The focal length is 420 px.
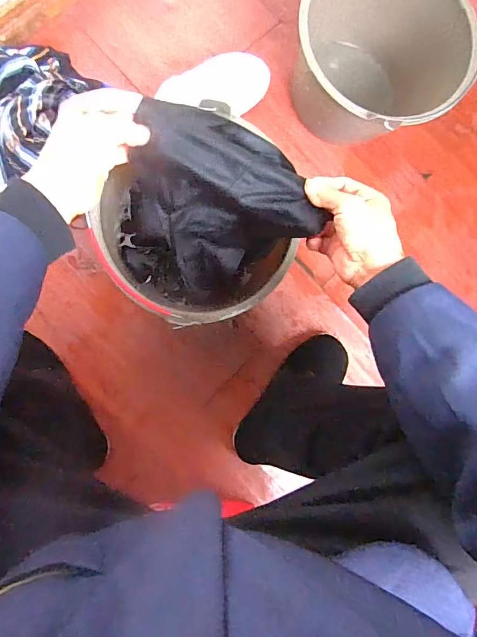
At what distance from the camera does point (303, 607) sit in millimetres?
195

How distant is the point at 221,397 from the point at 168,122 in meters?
0.463

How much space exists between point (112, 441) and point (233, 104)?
0.588 metres

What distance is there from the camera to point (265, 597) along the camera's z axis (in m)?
0.197

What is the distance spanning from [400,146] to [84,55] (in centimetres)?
57.8

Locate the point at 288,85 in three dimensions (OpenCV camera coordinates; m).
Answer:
(0.087, -0.417, 0.717)

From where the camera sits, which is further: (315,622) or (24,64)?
(24,64)

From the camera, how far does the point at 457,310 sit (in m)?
0.334

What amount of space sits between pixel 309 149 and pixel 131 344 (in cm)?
46.1

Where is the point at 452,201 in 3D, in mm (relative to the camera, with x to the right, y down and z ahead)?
(401, -223, 793)

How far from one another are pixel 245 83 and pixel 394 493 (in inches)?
24.32

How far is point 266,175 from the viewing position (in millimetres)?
406

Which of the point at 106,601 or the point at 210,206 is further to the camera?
the point at 210,206

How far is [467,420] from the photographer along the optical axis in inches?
11.97

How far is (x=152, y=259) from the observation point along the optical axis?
0.575 metres

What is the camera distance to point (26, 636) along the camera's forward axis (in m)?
0.155

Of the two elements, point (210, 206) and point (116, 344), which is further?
point (116, 344)

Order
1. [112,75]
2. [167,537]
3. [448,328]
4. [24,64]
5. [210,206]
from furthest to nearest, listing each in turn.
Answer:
[112,75] > [24,64] > [210,206] > [448,328] > [167,537]

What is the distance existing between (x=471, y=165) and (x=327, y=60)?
0.337 metres

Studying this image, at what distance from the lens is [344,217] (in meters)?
0.373

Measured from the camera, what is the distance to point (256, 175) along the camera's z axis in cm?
40.4

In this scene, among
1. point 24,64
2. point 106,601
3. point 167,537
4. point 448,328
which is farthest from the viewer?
point 24,64

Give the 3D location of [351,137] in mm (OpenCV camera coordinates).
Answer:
(199, -323, 726)
